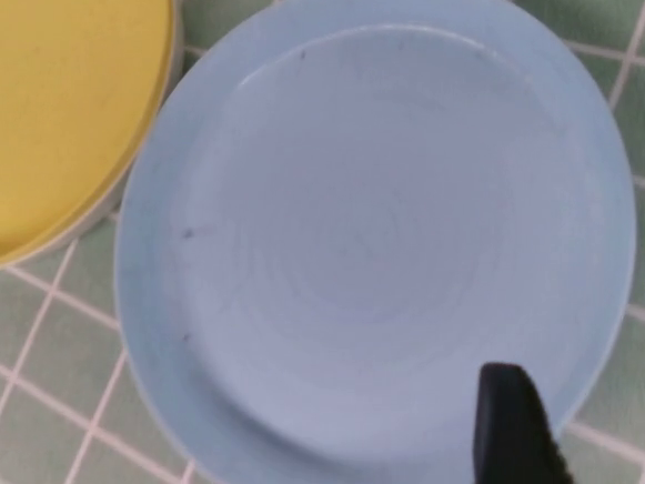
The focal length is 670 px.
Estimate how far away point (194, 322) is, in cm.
27.0
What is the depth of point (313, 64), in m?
0.282
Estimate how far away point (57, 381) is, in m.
0.296
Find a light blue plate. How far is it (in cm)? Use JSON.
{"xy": [379, 203], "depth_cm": 25.9}
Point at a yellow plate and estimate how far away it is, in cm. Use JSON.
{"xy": [87, 17], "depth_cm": 33.2}
